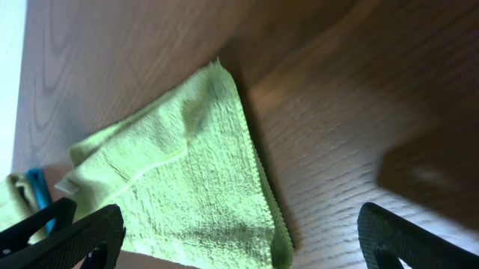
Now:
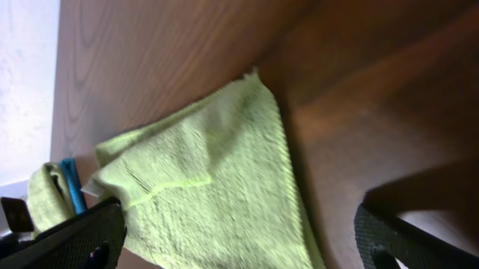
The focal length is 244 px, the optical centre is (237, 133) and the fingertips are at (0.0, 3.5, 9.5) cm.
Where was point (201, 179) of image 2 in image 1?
[178, 152]
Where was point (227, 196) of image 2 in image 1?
[199, 169]
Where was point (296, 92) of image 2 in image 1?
[249, 72]
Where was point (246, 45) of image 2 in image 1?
[209, 40]
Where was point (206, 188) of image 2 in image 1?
[182, 166]
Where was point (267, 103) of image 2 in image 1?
[228, 83]
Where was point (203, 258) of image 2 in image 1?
[181, 231]
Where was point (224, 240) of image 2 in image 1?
[199, 209]
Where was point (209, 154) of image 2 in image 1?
[184, 128]
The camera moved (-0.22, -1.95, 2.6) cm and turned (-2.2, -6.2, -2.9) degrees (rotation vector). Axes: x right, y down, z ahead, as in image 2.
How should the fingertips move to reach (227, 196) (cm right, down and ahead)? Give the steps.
Same point in image 1: (199, 169)
Lens distortion: small
With the camera's turn undone = (199, 169) rotated by (2.2, 6.2, 2.9) degrees = (224, 158)
Shift in y = 158 - 196 = -38 px
Pixels from centre = 158 - 133 = 25 px
Depth = (focal length * move down - pixels from centre * move ahead) / shift = (244 * (-1.95) - 25 * 2.6) / (-38) = (-475.8 - 65) / (-38) = -540.8 / (-38) = 14.2 cm
Right of the camera = (x - centre x) * depth / focal length = (227 - 237) * 14.2 / 244 = -0.6 cm
Down from the camera = (y - centre y) * depth / focal length = (196 - 133) * 14.2 / 244 = 3.7 cm
Offset = (right, down, depth) - fingertips = (-0.6, 3.7, 14.2) - (0.0, 3.5, 9.5) = (-0.6, 0.2, 4.7) cm
Between the fingers? no
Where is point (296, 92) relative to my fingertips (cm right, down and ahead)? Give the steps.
Same point in image 1: (249, 72)
Lens distortion: small
With the camera's turn undone = (249, 72) rotated by (2.2, 6.2, 2.9) degrees = (279, 63)
Shift in y = 63 - 92 = -29 px
Pixels from centre = 63 - 133 = -70 px
Depth = (focal length * move down - pixels from centre * move ahead) / shift = (244 * (-1.95) - (-70) * 2.6) / (-29) = (-475.8 - (-182)) / (-29) = -293.8 / (-29) = 10.1 cm
Right of the camera = (x - centre x) * depth / focal length = (296 - 237) * 10.1 / 244 = 2.4 cm
Down from the camera = (y - centre y) * depth / focal length = (92 - 133) * 10.1 / 244 = -1.7 cm
Offset = (right, down, depth) - fingertips = (2.4, -1.7, 10.1) - (0.0, 3.5, 9.5) = (2.4, -5.2, 0.6) cm
Between the fingers? no
